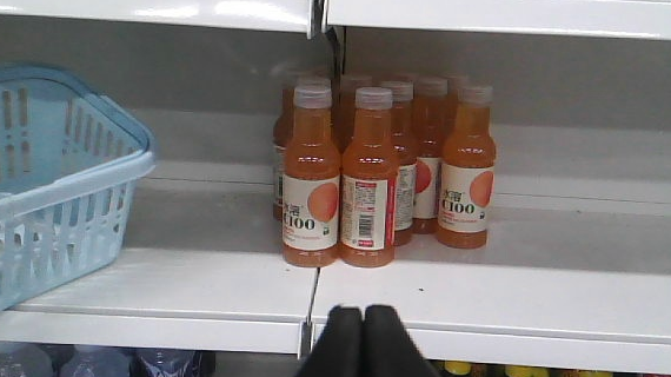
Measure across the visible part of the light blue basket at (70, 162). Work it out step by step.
Actual size ≈ 22.6 cm
Endpoints: (70, 74), (70, 279)
Size in the image = 279 - 74 = 205 px
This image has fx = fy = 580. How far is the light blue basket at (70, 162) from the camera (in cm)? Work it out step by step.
Distance from the camera = focal length · actual size / size in the image = 580 · 22.6 / 205 = 63.9 cm
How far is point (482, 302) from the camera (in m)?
0.597
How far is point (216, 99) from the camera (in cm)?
82.7
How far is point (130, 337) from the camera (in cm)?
55.3
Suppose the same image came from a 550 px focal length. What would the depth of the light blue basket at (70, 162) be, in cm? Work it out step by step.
Distance from the camera = focal length · actual size / size in the image = 550 · 22.6 / 205 = 60.6 cm
